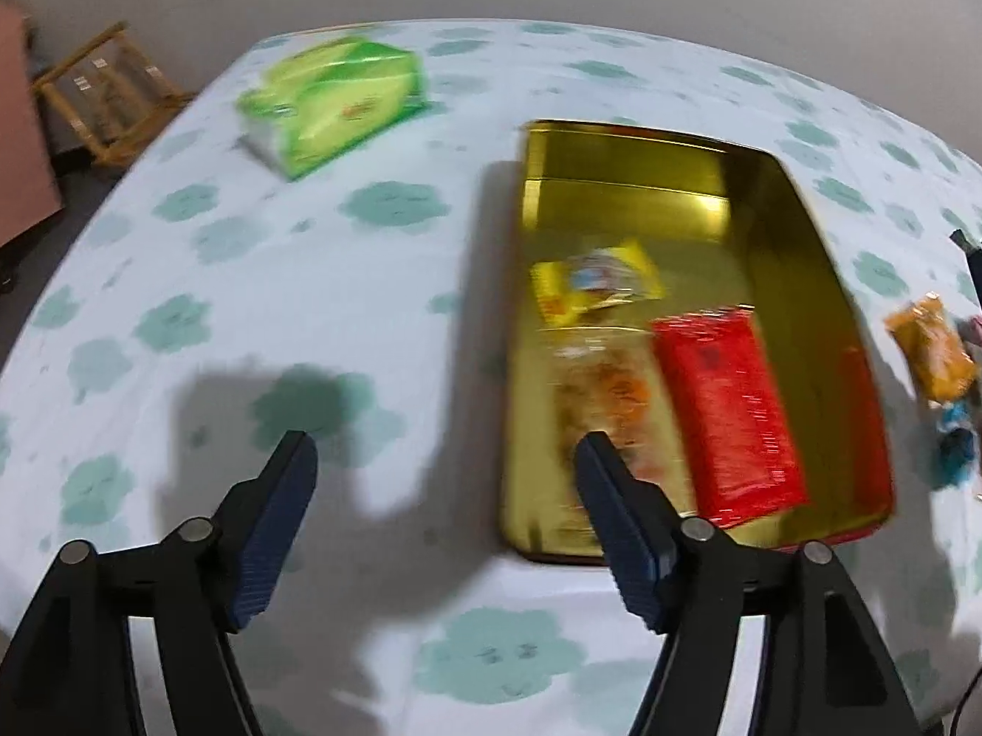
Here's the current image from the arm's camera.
Input: Which is more compact in actual size, the red packet near 744,463 or the small yellow packet near 577,286?
Output: The small yellow packet
Input: In the camera image, is the red packet near 744,463 up or down from the small yellow packet near 577,286?
Output: Down
Input: answer left or right: which way must the red packet near 744,463 move to be horizontally centred in the image?
Output: Left
Input: If the red packet near 744,463 were pushed to the green tissue pack, would it move closer to the viewer or farther from the viewer?
Output: Farther
Input: The small yellow packet near 577,286 is the destination. Which way should the green tissue pack be pushed: left or right?
Output: Right
Input: in the picture, is the red packet near 744,463 down or up relative to the green tissue pack?
Output: Down
